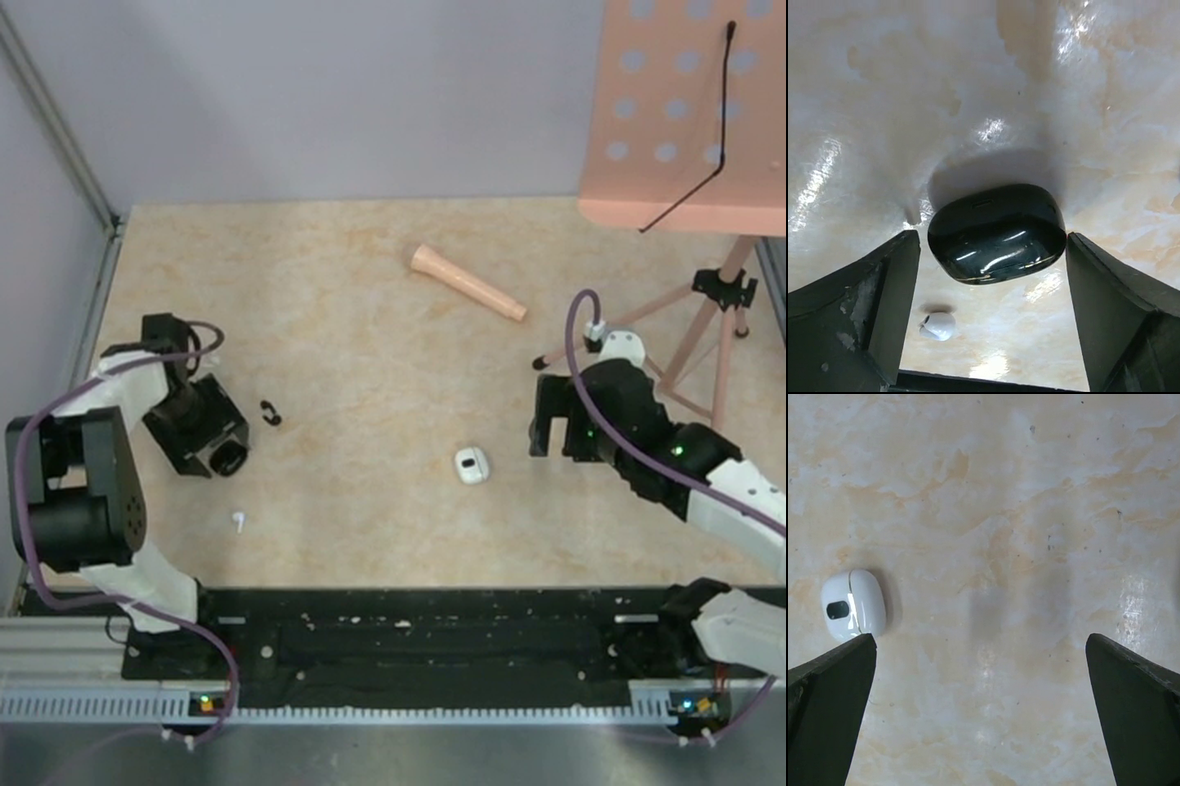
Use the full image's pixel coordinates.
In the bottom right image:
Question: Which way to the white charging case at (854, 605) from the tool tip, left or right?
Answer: Left.

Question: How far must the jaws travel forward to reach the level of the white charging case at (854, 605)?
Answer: 74 mm.

